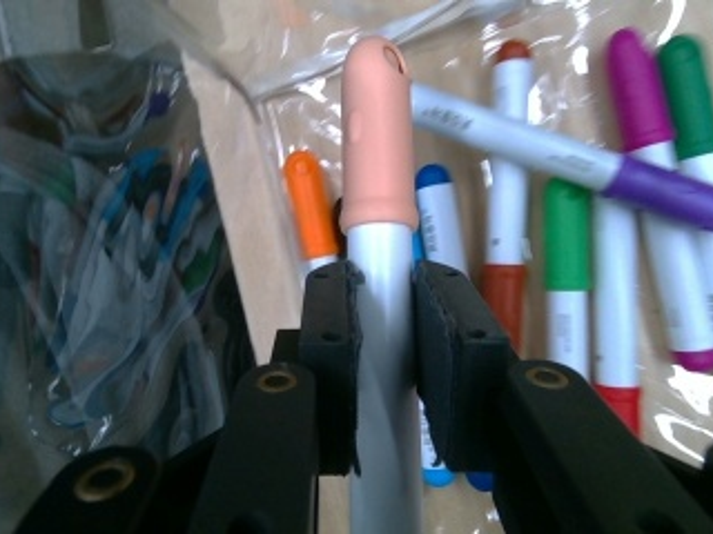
Find the depth of the surface at x=108, y=325. [m] Leave out the unit. 0.251
Quick one: depth of the surface at x=435, y=65, in m? Leave out the unit. 0.208
Is the surface at x=700, y=341 located more distant from the camera compared to the surface at x=63, y=210? nope
Please determine whether the surface at x=34, y=463 is closer to the camera than the surface at x=65, y=190. yep
Estimate the camera's range to the surface at x=444, y=228. [m] Leave out the unit. 0.196
Give me the direct distance from the surface at x=108, y=325 to the surface at x=700, y=341. [m] Leave out the unit. 0.269
